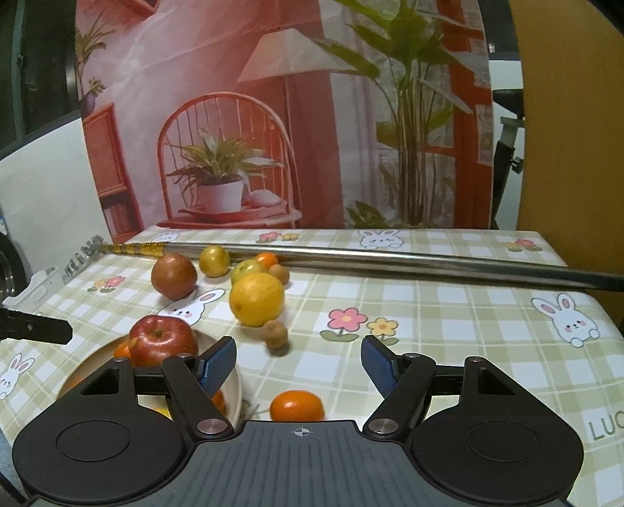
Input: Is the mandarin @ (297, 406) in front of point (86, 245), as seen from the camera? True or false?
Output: true
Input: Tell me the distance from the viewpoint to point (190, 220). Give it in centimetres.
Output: about 83 cm
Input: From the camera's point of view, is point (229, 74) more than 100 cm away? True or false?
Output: false
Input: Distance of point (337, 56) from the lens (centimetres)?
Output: about 52 cm
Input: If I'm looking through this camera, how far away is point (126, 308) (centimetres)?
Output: about 37 cm
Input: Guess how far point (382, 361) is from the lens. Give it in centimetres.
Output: about 10 cm
